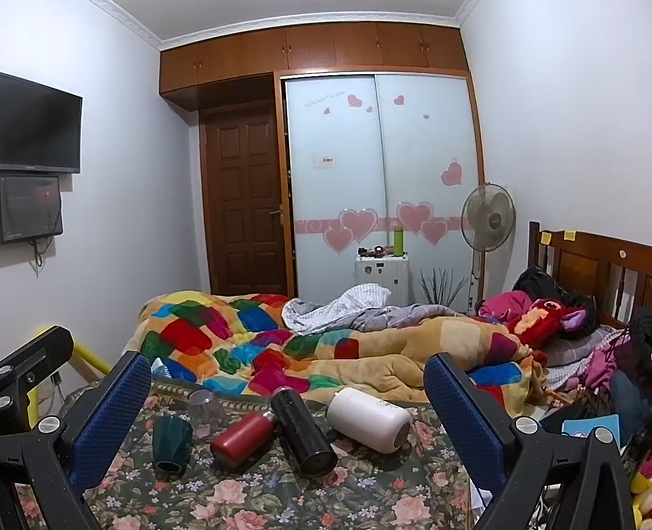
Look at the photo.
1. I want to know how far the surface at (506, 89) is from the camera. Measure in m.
Approximately 1.60 m
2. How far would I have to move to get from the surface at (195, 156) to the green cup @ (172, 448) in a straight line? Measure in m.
Approximately 2.97 m
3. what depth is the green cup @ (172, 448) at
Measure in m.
Approximately 0.42 m
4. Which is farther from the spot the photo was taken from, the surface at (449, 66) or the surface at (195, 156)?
The surface at (195, 156)
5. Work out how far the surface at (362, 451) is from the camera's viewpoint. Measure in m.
Approximately 0.48 m
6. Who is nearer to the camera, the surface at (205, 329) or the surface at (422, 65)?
The surface at (205, 329)
